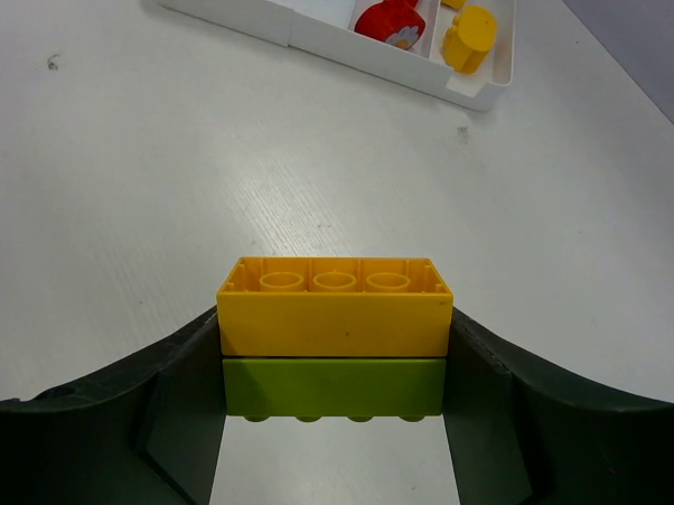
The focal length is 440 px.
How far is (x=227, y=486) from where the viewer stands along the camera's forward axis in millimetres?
263

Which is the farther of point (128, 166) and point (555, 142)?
point (555, 142)

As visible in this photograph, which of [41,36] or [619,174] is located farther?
[619,174]

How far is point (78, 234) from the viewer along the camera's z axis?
30.0 cm

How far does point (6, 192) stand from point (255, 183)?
17.2 centimetres

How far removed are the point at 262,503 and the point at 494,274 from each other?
24.1 cm

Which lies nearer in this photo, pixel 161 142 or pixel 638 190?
pixel 161 142

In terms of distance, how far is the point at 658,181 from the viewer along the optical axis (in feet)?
1.483

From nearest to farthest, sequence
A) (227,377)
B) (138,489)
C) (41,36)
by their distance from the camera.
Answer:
(138,489)
(227,377)
(41,36)

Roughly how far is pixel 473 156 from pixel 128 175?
295 millimetres

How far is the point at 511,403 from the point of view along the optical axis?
0.078 meters

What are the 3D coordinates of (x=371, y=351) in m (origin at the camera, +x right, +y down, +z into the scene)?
(0.010, 0.028, 0.124)

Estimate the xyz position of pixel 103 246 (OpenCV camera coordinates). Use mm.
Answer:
(-161, -4, 301)

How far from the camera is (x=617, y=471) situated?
53 mm

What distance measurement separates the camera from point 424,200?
376 mm

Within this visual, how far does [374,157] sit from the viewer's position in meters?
0.382

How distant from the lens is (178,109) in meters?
0.356

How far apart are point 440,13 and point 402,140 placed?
181 mm

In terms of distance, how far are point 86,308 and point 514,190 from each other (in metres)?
0.359

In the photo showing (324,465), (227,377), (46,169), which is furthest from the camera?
(46,169)

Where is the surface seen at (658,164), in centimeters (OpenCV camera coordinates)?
(34.0, -9.3, 46.3)

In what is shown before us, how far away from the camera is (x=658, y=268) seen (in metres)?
0.408

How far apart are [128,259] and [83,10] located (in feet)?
0.776
